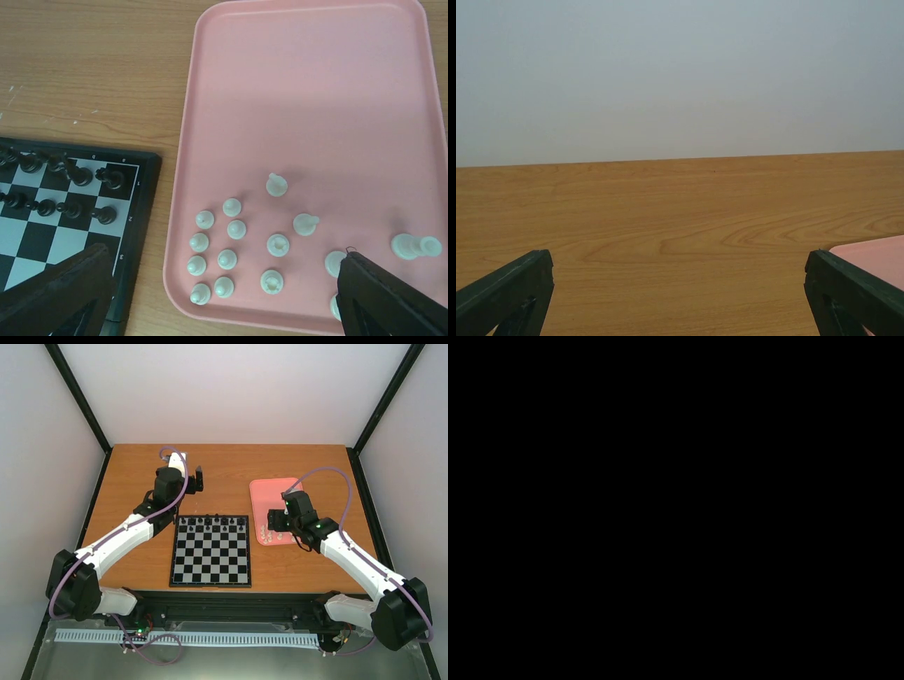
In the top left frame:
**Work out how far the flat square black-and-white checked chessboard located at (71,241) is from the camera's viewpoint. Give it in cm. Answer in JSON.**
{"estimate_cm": 23.8}

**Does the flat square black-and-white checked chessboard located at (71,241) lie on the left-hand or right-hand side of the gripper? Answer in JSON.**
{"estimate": "left"}

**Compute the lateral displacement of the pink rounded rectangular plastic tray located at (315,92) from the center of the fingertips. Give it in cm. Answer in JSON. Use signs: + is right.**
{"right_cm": 8.2}

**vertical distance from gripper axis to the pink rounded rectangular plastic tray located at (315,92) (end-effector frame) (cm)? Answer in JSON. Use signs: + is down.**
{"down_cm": -2.4}

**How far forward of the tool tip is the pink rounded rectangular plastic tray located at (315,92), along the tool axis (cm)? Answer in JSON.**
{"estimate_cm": 19.5}

